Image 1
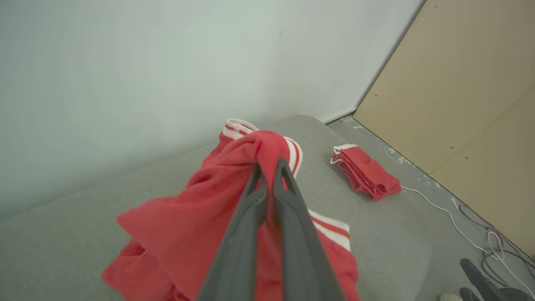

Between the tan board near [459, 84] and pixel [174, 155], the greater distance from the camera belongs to the tan board near [459, 84].
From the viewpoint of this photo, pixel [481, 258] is 0.799 m away.
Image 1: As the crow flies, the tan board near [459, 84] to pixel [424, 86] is 0.144 m.
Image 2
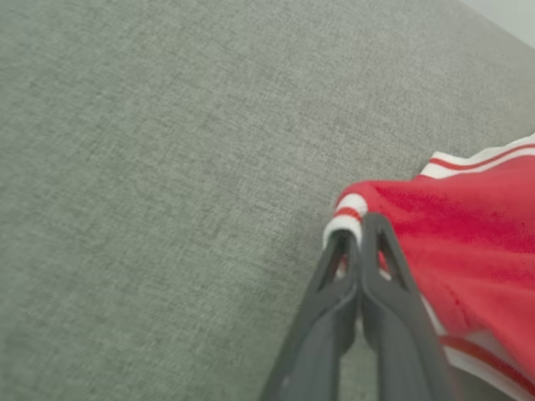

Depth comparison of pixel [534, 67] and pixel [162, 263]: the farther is pixel [534, 67].
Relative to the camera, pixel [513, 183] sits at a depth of 0.123 m.
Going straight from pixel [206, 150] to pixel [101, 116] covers 0.035 m.
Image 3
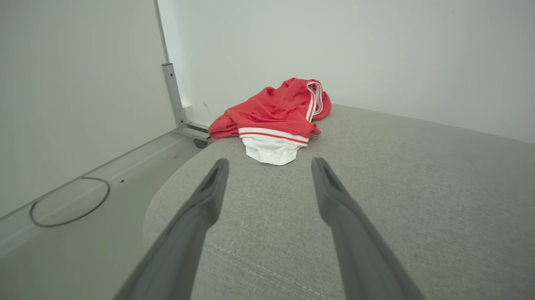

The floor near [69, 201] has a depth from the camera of 0.694 m.
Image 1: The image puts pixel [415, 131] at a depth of 1.104 m.
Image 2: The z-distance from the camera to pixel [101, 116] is 0.152 m.
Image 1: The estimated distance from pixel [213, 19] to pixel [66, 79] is 0.286 m.
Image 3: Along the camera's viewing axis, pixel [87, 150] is 0.681 m out.
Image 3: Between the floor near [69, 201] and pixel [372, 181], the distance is 0.960 m.
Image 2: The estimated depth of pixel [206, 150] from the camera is 0.155 m.
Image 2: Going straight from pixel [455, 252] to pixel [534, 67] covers 0.262 m.
